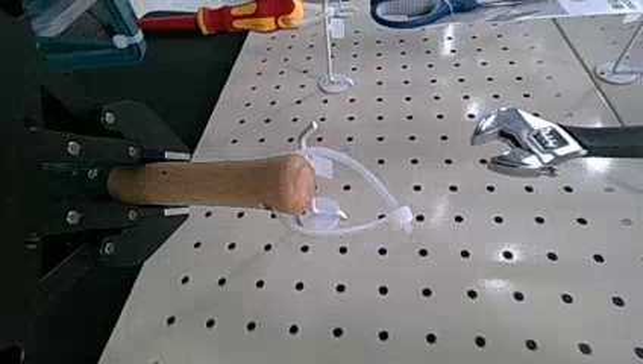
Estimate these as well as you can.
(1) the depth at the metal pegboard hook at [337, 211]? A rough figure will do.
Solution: That's 26cm.
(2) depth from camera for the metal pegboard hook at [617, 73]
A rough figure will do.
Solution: Looks like 33cm.
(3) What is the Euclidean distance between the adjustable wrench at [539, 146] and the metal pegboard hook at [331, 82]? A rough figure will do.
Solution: I get 24cm.
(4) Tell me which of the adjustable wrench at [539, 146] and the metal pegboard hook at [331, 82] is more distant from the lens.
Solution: I think the metal pegboard hook.
